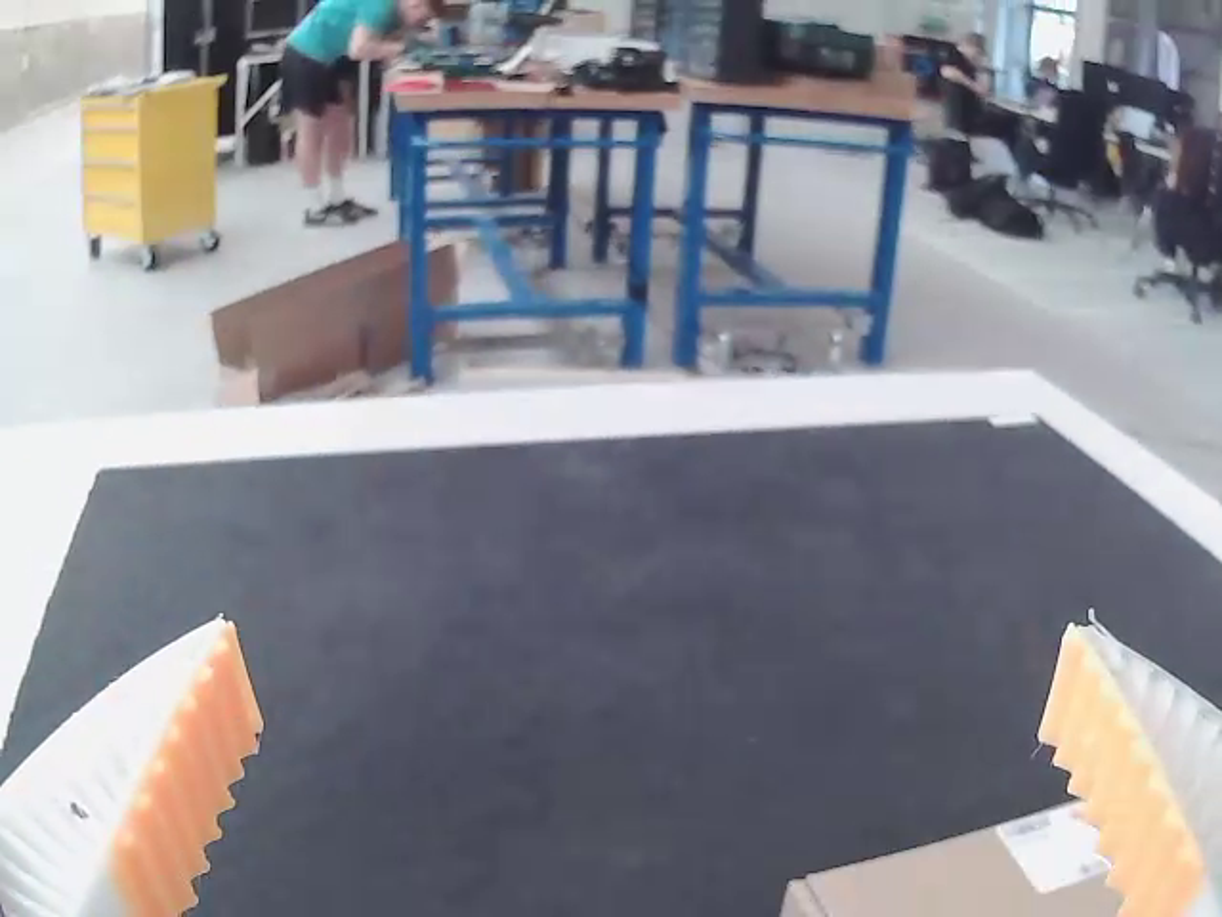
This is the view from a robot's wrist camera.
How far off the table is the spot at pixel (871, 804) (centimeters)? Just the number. 0.0
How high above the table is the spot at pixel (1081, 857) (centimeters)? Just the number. 9.9
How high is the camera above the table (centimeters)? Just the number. 40.5
